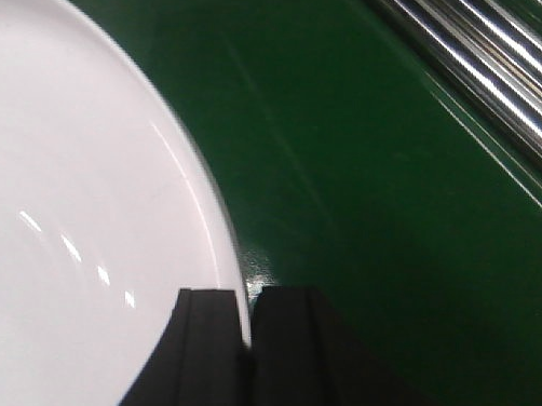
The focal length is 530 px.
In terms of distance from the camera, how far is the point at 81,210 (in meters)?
0.141

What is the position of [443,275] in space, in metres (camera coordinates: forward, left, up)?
(0.356, -0.112, -0.047)

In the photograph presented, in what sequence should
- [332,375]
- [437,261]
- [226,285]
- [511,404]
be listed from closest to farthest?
1. [332,375]
2. [226,285]
3. [511,404]
4. [437,261]

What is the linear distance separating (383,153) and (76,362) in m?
0.293

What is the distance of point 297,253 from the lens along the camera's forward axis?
37.8 cm

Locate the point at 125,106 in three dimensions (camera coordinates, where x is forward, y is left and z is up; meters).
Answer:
(0.134, 0.037, 0.025)

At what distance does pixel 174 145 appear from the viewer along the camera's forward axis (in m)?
0.131

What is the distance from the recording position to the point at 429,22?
0.426 metres

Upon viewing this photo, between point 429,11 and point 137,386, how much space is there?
0.420 m

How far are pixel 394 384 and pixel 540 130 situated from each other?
1.159ft

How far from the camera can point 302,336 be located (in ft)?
0.309

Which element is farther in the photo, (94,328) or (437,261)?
(437,261)

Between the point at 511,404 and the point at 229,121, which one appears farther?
the point at 229,121

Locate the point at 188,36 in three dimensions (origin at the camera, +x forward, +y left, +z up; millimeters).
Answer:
(463, 73, 147)

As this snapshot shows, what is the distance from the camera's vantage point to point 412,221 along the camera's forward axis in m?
0.372

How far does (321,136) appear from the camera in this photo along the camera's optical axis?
0.406 metres

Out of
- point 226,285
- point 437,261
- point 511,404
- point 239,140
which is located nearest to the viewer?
point 226,285

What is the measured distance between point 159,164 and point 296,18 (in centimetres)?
35.4

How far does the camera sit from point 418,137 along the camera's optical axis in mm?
393

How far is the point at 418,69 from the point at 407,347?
20.7 centimetres

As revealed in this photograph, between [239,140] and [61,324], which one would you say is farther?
[239,140]

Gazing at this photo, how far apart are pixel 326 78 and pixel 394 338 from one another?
0.204 metres

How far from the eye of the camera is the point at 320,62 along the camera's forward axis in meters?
0.430
